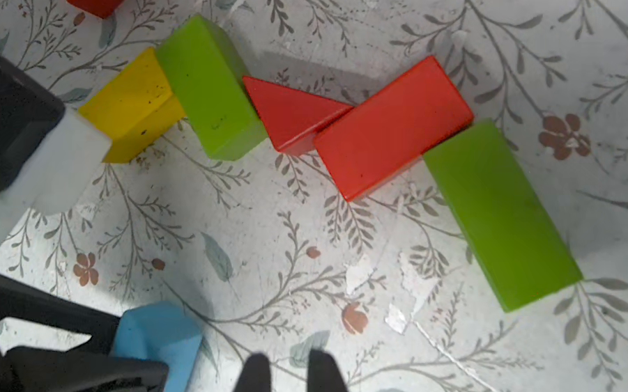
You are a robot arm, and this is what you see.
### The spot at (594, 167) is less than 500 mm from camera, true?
Yes

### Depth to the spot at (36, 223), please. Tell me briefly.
Roughly 280 mm from the viewpoint.

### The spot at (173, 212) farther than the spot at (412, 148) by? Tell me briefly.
66 mm, approximately.

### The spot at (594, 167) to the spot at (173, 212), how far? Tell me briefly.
About 198 mm, straight-line.

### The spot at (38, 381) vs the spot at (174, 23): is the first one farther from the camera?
No

